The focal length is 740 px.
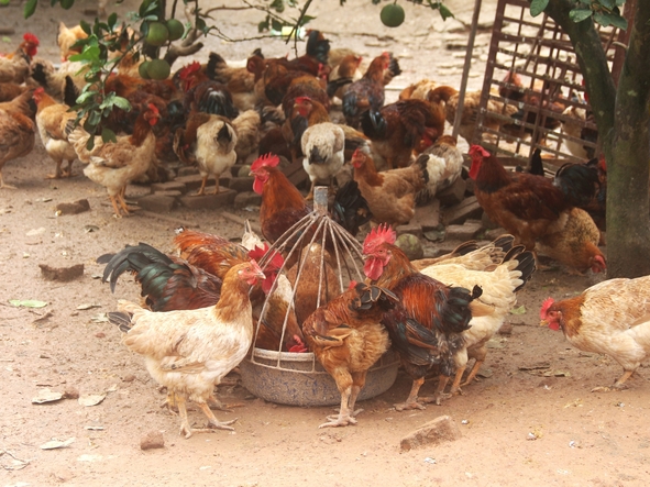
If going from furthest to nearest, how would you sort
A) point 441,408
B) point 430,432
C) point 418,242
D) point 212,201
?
point 212,201, point 418,242, point 441,408, point 430,432

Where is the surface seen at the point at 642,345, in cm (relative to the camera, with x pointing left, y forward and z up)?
(-203, 469, -65)

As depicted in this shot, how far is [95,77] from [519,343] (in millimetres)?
4328

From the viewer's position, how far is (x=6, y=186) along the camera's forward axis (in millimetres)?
9278

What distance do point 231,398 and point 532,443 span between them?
6.89 feet

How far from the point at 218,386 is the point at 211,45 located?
12.8 m

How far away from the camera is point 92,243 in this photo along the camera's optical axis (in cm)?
768

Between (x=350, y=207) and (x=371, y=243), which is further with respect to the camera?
(x=350, y=207)

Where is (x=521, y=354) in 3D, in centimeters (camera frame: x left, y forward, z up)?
(-151, 564, -85)

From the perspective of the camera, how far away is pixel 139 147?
27.3ft

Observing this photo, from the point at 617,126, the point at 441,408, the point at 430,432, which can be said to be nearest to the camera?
the point at 430,432

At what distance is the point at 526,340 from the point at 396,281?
1584 mm

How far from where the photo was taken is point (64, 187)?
941 cm

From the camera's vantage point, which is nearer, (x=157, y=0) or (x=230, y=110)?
(x=157, y=0)

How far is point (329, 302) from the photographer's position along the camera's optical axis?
4.84m

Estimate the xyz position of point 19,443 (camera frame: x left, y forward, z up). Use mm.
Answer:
(1809, 4383, -1184)

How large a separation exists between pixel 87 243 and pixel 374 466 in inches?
187

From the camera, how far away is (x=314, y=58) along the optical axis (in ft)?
41.0

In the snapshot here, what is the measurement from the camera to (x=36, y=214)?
8.42 metres

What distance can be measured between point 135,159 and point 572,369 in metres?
5.23

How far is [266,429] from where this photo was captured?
15.2 ft

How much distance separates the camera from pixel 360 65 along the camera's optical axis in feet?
41.8

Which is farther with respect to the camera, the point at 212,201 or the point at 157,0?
the point at 212,201
